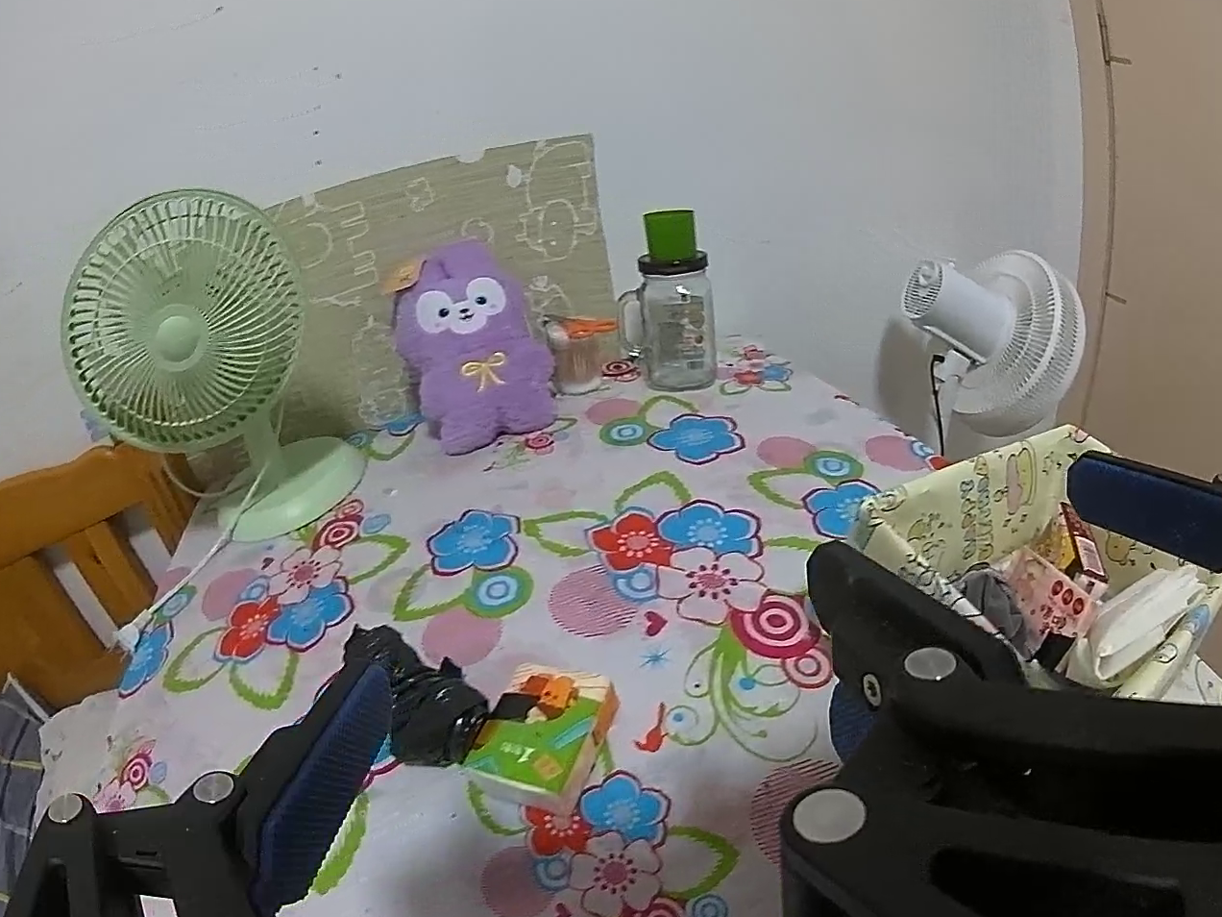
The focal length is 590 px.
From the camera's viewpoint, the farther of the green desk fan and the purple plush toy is the purple plush toy.
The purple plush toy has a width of 12.0 centimetres.
